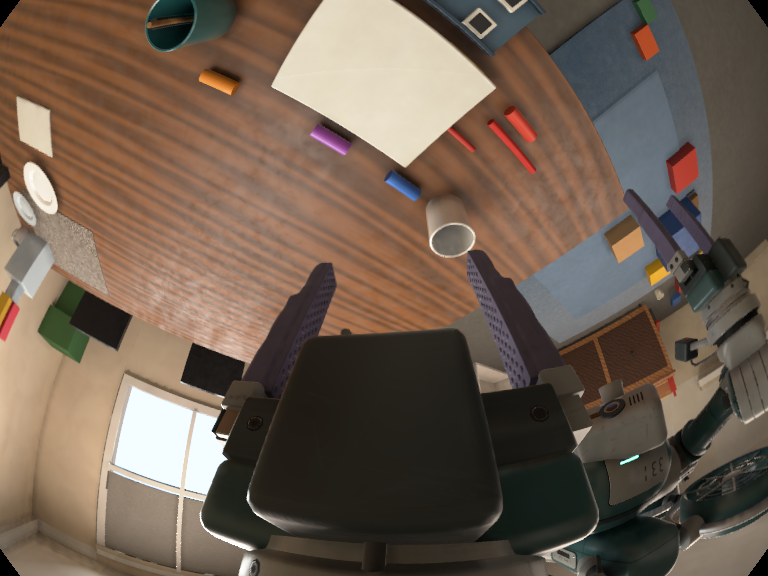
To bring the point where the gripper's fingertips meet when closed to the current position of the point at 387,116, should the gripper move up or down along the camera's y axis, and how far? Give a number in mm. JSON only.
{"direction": "up", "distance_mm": 262}

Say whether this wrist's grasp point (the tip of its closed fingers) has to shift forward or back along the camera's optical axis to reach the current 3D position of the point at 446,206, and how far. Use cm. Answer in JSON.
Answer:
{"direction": "forward", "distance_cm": 32.9}

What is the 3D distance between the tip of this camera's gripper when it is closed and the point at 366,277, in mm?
569

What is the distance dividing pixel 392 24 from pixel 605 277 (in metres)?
2.383

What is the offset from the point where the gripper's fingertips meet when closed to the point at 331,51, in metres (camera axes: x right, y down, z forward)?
(-0.085, -0.329, 0.129)

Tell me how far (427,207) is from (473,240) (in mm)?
117

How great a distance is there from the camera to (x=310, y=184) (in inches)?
20.15

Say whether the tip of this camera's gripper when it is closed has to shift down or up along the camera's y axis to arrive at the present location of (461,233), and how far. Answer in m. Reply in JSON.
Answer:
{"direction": "up", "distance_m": 0.098}

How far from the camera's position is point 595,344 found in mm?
2466

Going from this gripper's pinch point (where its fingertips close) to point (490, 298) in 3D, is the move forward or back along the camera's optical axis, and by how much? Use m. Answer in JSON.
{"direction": "back", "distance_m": 0.051}

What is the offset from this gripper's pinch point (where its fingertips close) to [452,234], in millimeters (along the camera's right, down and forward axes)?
(132, -99, 392)

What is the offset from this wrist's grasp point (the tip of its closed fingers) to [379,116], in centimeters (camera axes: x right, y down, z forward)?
(-1.7, -26.3, 22.2)

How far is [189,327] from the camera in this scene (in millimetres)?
990

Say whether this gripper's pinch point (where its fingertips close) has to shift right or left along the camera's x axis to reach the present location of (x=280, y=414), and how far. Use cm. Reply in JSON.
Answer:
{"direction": "left", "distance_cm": 2.5}

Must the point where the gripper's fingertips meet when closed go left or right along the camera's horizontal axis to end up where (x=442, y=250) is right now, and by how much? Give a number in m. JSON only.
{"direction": "right", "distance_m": 0.104}

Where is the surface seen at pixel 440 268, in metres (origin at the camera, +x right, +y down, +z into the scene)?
(0.145, -0.050, 0.705)

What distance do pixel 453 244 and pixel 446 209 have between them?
0.081 metres

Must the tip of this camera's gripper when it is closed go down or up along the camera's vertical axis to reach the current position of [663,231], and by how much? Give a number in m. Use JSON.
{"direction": "up", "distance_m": 0.042}

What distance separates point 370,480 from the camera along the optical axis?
2.7cm

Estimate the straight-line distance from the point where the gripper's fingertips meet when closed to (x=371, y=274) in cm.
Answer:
55.9
